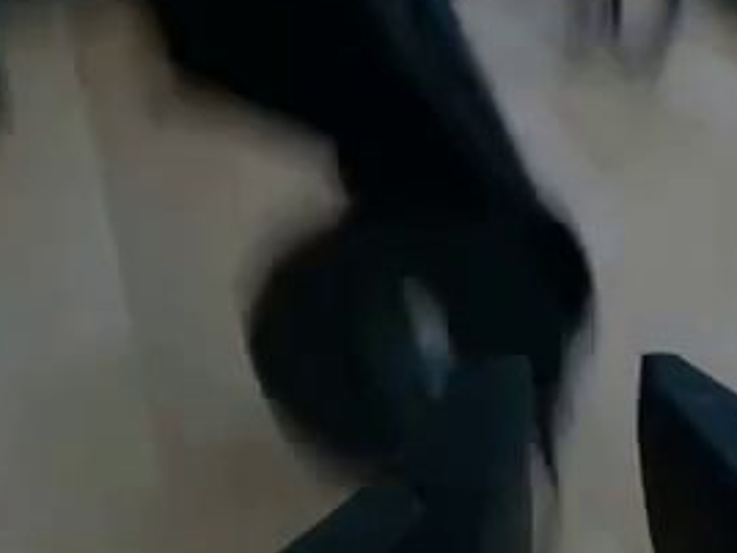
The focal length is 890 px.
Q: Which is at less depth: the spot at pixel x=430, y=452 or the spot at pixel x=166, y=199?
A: Of the spot at pixel x=430, y=452 and the spot at pixel x=166, y=199, the camera is closer to the spot at pixel x=430, y=452.
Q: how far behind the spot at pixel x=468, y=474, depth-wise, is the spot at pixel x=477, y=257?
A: The spot at pixel x=477, y=257 sits deeper in the scene than the spot at pixel x=468, y=474, by 10.9 centimeters.
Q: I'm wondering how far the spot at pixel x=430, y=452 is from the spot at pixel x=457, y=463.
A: The actual distance between the spot at pixel x=457, y=463 and the spot at pixel x=430, y=452 is close to 0.3 centimeters.
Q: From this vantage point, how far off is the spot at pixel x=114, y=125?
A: Seen from the camera, the spot at pixel x=114, y=125 lies at a depth of 32.3 centimeters.
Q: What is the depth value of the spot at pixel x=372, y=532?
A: The spot at pixel x=372, y=532 is at a depth of 6.4 centimeters.
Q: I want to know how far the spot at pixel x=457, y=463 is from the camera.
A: From the viewpoint of this photo, the spot at pixel x=457, y=463 is 7.5 centimeters away.
